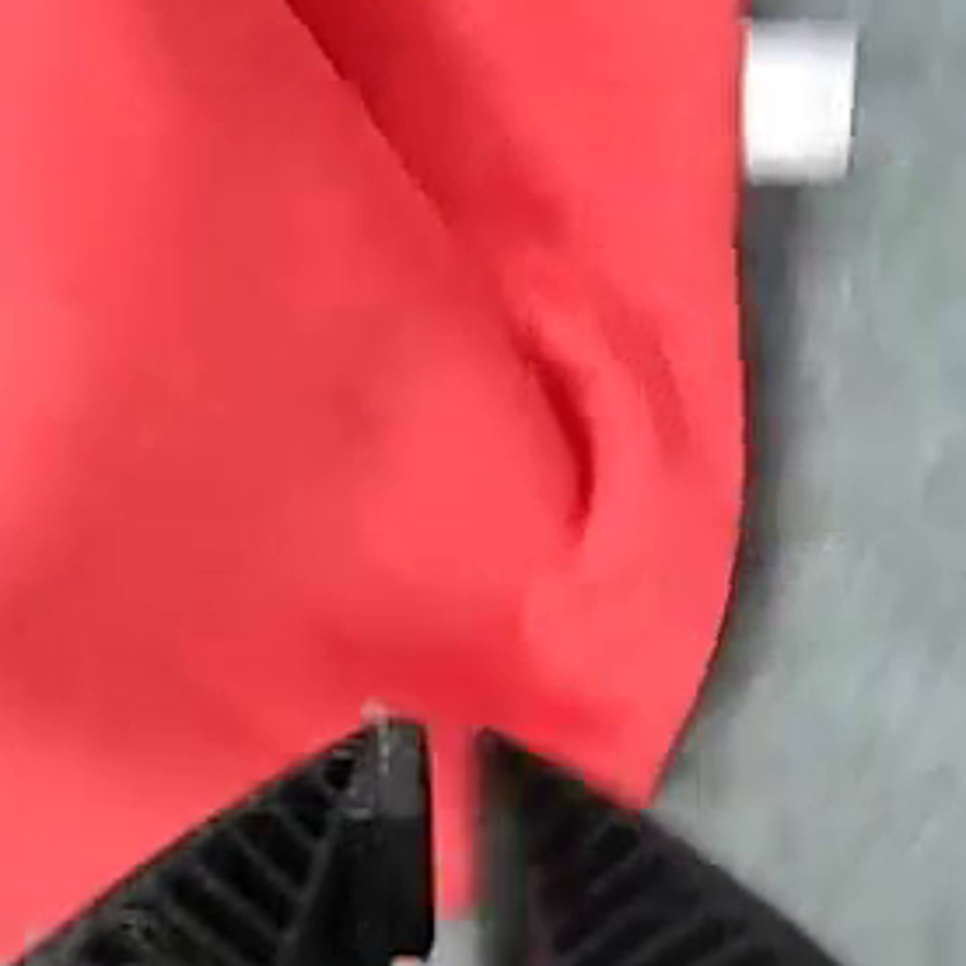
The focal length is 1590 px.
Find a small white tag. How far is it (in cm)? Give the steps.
Pixel: (796, 82)
Edges: (743, 103), (852, 103)
Size in the image = 852 - 743 = 109 px
True size: about 1.5 cm
Distance = focal length * true size / size in the image = 1590 * 1.5 / 109 = 21.9 cm
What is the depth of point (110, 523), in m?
0.180
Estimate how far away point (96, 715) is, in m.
0.184
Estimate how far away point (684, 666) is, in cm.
23.0
